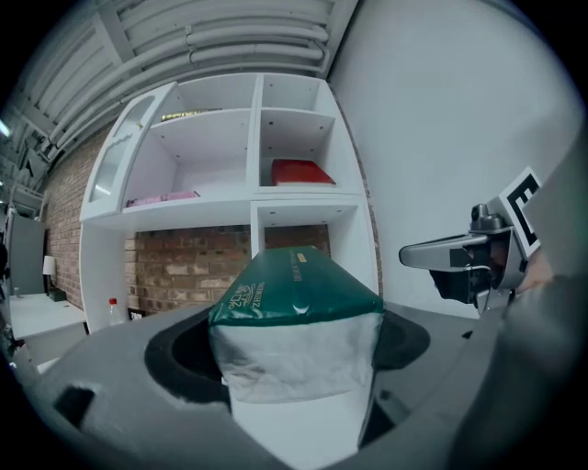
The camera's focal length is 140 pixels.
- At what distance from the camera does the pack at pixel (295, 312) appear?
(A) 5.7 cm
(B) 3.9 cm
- A
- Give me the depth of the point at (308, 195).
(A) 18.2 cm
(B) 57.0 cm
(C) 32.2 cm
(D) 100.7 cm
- C
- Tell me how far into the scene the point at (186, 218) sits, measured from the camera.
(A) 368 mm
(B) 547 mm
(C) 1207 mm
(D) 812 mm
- A
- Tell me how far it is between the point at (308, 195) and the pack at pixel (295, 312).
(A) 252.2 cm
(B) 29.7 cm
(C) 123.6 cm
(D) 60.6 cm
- B
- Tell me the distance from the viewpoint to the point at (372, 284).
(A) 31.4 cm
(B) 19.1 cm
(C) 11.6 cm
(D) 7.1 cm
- A
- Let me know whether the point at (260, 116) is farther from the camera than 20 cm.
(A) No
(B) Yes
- B
